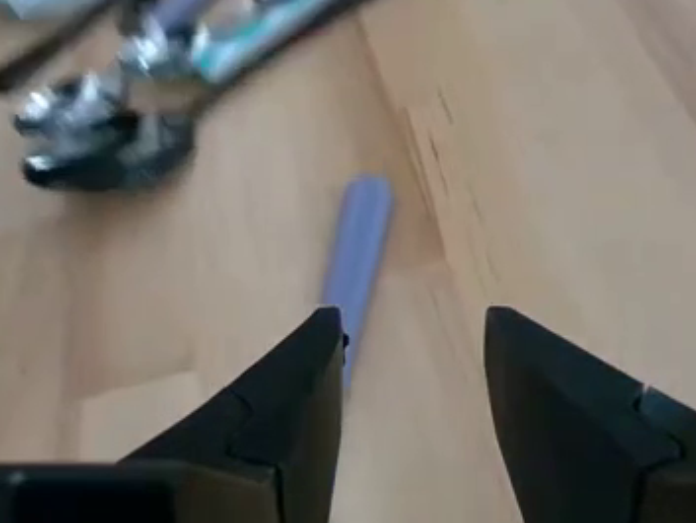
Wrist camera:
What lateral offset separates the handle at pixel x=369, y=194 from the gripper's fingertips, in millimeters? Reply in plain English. Something like 8 millimeters to the left.
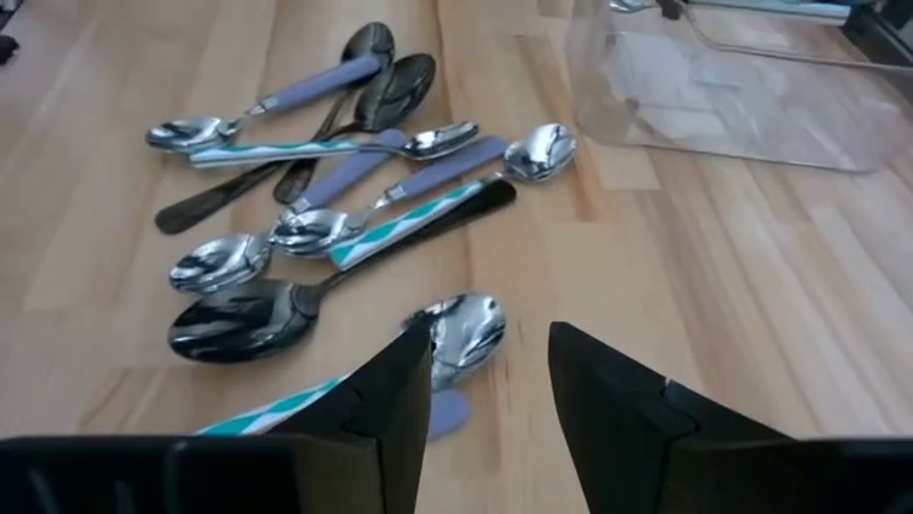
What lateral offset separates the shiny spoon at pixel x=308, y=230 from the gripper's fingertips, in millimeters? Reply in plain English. Something like 91 millimeters to the left.
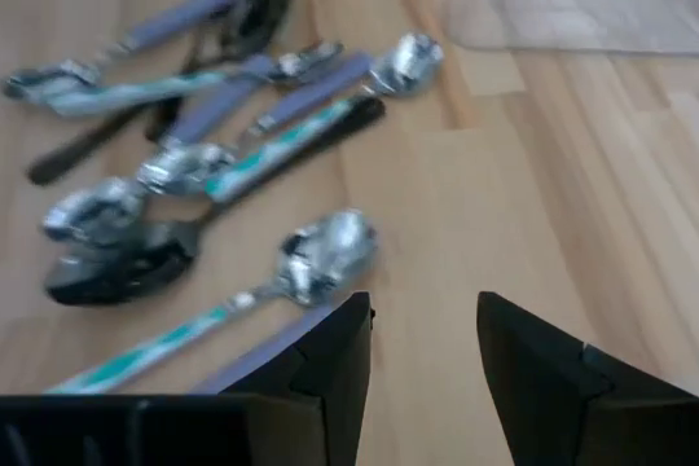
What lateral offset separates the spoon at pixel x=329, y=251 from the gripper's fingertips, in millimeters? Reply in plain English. Something like 41 millimeters to the left.
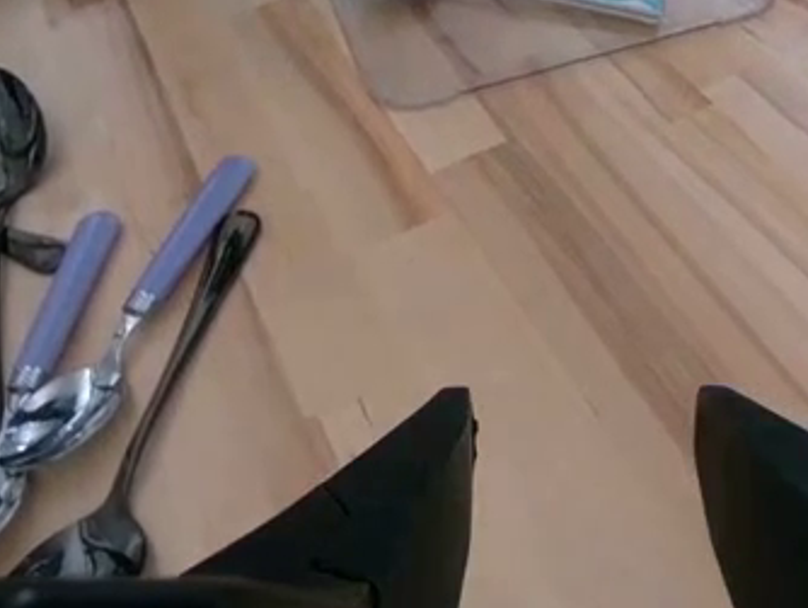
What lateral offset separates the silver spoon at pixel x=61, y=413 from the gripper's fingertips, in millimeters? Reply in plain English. Something like 179 millimeters to the left.
